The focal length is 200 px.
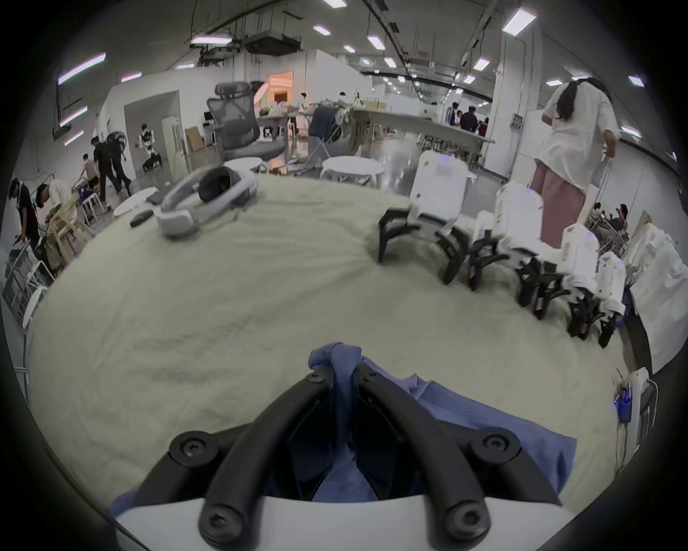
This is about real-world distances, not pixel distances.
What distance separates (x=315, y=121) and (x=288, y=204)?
5.164 ft

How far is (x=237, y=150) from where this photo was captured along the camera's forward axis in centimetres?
133.5

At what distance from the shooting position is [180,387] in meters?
0.159

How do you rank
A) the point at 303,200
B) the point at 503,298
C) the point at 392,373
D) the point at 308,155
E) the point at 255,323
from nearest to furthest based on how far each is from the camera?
1. the point at 392,373
2. the point at 255,323
3. the point at 503,298
4. the point at 303,200
5. the point at 308,155

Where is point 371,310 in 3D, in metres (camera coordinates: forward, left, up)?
(0.266, -0.035, -0.046)

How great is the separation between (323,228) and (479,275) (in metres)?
0.309

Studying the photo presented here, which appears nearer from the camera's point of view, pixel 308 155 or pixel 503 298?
pixel 503 298

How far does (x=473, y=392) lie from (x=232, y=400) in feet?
0.883

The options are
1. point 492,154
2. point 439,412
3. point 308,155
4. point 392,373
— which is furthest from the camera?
point 492,154

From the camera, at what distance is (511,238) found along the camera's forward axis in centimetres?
25.6

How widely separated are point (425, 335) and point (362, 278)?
127 millimetres

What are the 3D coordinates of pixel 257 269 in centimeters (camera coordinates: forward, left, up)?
(30.5, 13.8, 0.9)

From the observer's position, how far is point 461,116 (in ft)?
12.423

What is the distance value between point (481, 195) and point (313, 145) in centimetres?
248.4

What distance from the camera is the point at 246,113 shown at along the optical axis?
143.1cm

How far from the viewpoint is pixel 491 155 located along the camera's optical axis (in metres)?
3.558

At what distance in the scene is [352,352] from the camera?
0.107 metres

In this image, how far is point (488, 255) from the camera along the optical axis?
0.998 ft

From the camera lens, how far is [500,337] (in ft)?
0.779

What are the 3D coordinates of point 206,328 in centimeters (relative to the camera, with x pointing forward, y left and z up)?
(22.1, 17.9, -6.8)

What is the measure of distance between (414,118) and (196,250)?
5.826ft

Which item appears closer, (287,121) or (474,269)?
(474,269)

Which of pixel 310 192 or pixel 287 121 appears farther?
pixel 287 121
